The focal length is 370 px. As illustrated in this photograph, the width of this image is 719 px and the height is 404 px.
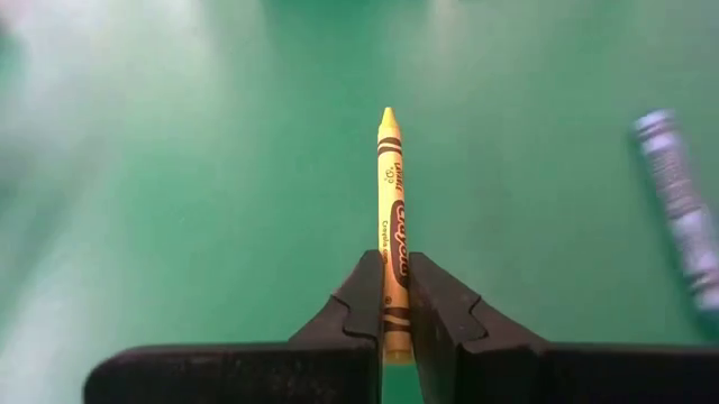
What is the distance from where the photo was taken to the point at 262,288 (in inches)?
5.51

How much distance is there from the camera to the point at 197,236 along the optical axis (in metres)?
0.157

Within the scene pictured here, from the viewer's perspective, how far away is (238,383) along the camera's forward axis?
3.6 cm

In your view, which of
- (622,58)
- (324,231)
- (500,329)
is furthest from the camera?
(622,58)

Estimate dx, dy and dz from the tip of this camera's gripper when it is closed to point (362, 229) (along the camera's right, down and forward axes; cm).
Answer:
(-1.0, -0.9, 3.7)

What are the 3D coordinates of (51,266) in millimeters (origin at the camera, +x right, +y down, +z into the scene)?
(-139, 27, 160)

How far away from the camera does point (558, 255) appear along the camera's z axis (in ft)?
0.426

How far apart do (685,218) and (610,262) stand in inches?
1.14

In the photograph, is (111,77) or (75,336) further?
(111,77)

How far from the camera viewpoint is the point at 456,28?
20.0cm

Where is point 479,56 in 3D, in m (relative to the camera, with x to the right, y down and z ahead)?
(0.060, -0.077, 0.187)

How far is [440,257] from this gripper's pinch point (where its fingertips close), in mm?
33

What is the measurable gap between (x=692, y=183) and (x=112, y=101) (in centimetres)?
28.7

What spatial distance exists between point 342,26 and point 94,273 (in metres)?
0.182

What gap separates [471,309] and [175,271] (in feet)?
0.415

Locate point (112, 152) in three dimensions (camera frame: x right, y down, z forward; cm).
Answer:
(-13.3, -2.8, 19.2)

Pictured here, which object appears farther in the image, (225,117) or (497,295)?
(225,117)

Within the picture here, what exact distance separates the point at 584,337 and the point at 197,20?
279 millimetres

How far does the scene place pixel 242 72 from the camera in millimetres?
209

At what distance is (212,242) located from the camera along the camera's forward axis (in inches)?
6.06

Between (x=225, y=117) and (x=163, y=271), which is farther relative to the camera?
(x=225, y=117)

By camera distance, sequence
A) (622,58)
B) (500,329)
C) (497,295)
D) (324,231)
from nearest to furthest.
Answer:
(500,329)
(497,295)
(324,231)
(622,58)

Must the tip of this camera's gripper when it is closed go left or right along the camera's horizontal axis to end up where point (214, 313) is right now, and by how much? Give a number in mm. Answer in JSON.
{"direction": "left", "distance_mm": 67}

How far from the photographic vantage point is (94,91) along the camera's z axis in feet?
0.728

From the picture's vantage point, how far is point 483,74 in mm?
180

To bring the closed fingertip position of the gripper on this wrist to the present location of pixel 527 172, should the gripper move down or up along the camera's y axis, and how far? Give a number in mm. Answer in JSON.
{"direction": "up", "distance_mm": 33}
